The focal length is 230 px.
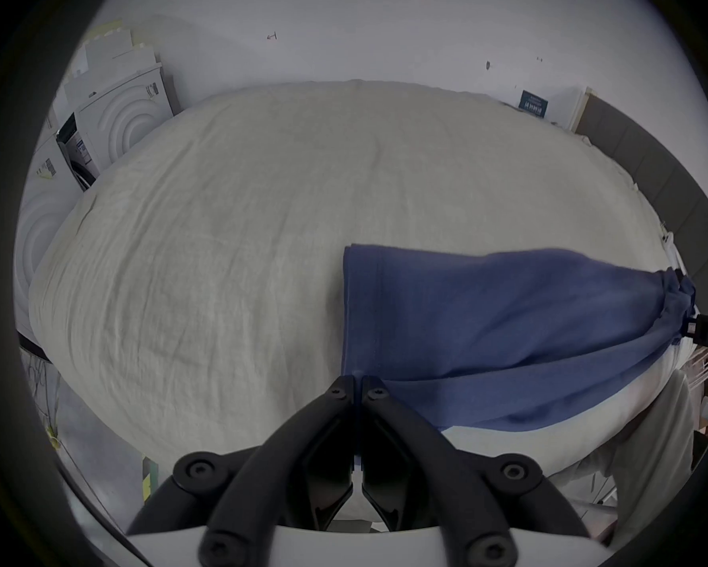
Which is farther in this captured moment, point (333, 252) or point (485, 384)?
point (333, 252)

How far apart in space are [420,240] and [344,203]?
0.266ft

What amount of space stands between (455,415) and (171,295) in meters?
0.235

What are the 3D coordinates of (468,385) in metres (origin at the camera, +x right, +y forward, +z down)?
(0.069, 0.117, 0.063)

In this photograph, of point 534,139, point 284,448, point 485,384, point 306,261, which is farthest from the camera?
point 534,139

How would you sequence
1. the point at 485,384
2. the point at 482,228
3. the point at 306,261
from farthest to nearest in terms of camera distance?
the point at 482,228 > the point at 306,261 > the point at 485,384

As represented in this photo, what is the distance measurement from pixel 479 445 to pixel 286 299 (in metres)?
0.168

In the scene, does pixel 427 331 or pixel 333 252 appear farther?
pixel 333 252

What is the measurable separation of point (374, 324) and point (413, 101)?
584 millimetres

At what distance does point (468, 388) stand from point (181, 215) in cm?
32.4

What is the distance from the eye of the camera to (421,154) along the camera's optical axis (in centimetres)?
26.4

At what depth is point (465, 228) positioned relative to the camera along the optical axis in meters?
0.194

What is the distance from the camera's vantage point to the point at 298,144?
27.9 cm

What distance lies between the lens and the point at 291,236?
18.6 cm

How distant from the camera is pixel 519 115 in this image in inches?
21.22

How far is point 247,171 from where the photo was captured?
24.7cm

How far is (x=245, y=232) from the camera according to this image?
191mm

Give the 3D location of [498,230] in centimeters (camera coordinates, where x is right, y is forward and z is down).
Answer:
(14.6, 19.5, -5.3)

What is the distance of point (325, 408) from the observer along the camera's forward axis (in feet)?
0.258

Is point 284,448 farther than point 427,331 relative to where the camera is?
No

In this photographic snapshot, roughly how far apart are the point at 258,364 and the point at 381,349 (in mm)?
79

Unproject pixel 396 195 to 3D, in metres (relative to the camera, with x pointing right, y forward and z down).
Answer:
(0.043, 0.215, -0.089)

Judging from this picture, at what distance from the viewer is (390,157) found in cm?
25.7
